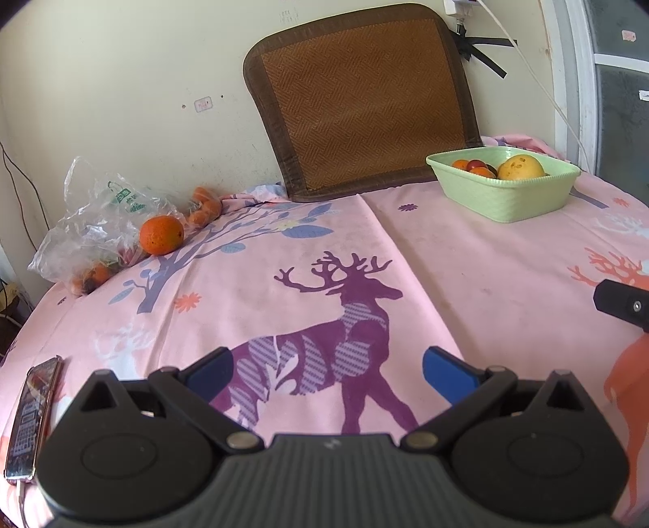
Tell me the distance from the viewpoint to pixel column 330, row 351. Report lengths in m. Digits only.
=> 0.205
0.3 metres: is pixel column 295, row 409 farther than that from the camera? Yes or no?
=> no
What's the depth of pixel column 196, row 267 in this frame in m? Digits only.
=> 0.354
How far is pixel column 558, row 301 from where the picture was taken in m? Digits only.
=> 0.190
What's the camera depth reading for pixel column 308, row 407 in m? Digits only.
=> 0.172
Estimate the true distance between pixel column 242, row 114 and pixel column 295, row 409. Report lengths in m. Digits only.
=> 0.513
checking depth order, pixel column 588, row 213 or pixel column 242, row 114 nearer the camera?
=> pixel column 588, row 213
